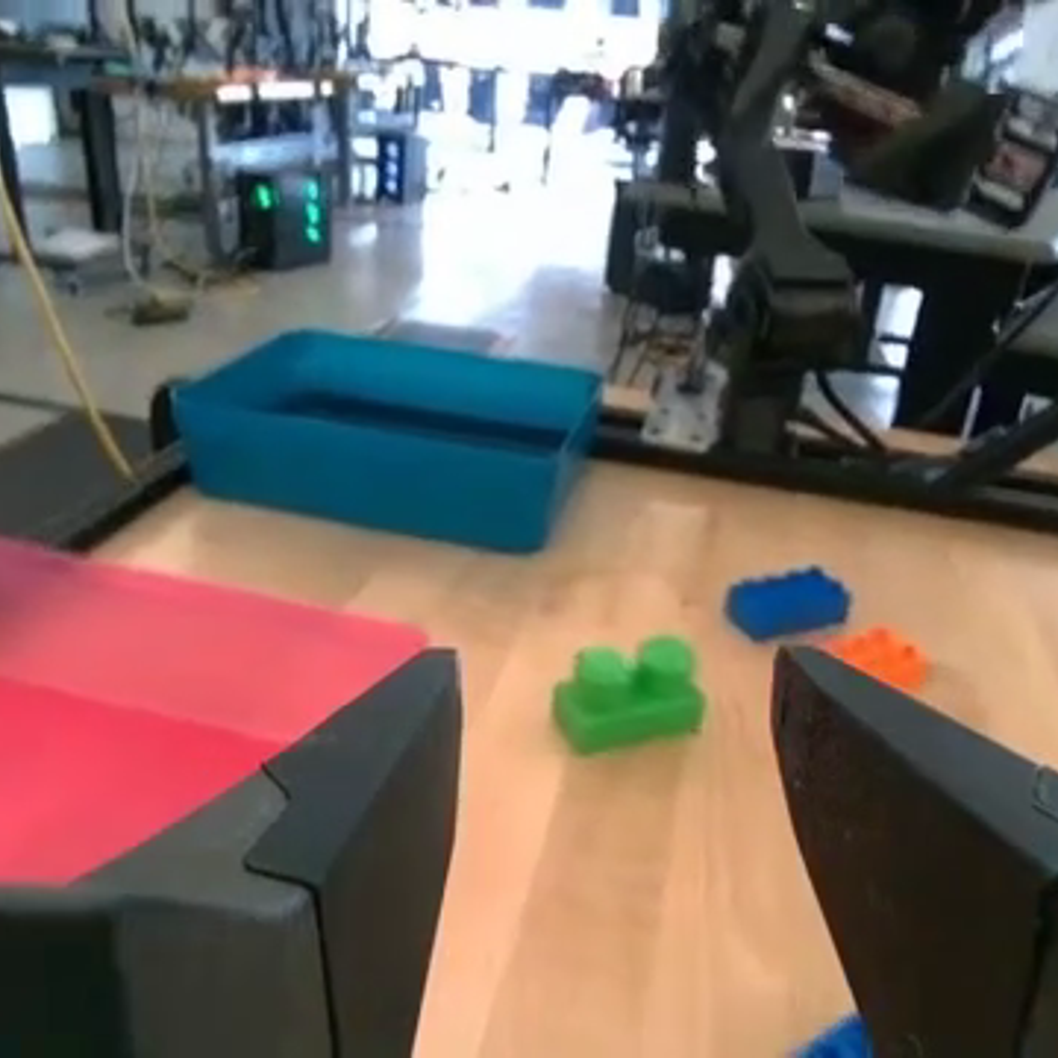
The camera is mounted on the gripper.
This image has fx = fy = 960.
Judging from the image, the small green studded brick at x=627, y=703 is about 63 mm long.
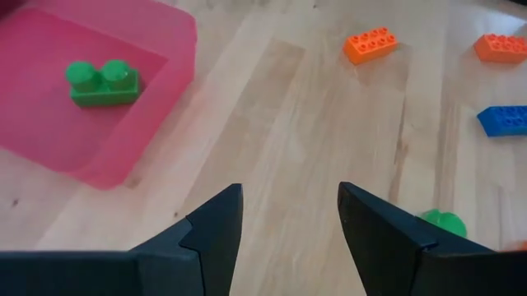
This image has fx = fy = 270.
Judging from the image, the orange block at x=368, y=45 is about 69 mm long.
